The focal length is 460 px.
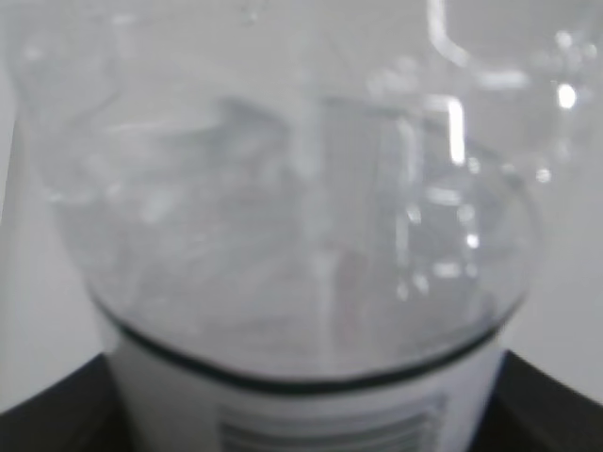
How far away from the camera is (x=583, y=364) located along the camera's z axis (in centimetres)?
24.9

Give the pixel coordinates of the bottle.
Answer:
(302,216)

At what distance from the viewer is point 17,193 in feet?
1.393

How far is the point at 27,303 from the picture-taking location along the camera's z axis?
388mm

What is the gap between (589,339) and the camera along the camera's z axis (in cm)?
25.4

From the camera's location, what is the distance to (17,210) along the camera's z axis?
16.54 inches
